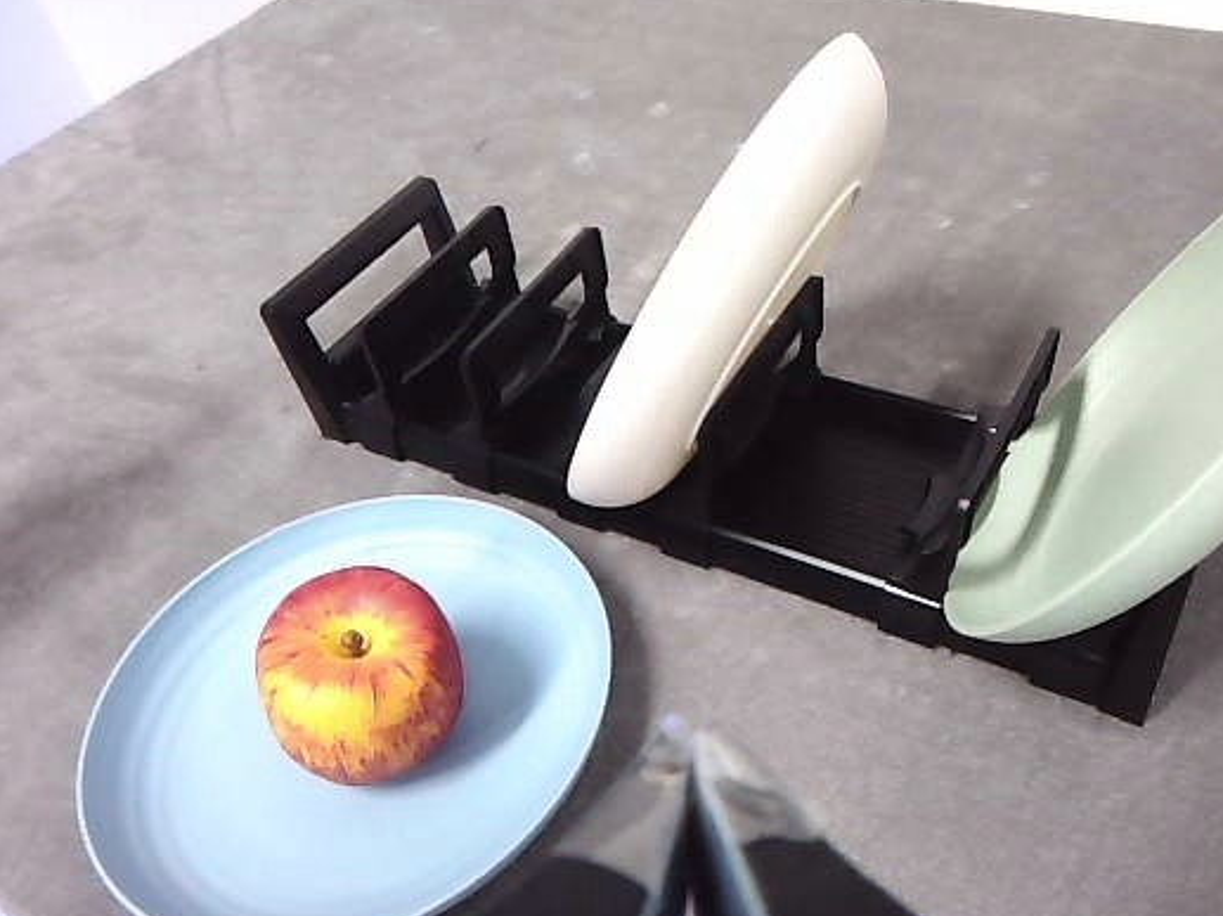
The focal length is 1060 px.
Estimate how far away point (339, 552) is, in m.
0.465
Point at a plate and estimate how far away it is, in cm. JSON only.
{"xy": [202, 815], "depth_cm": 39.1}
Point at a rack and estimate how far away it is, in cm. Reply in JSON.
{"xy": [840, 495], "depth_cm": 46.2}
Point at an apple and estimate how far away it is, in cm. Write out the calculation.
Position in the image: (360, 675)
Endpoints: (322, 576), (398, 775)
Apparent size = √((398 − 322)² + (775 − 576)²) = 213 px
Physical size ≈ 7.5 cm
Depth = focal length × physical size ÷ apparent size = 1060 × 7.5 ÷ 213 = 37.3 cm
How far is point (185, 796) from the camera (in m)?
0.397
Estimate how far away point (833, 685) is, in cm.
40.7
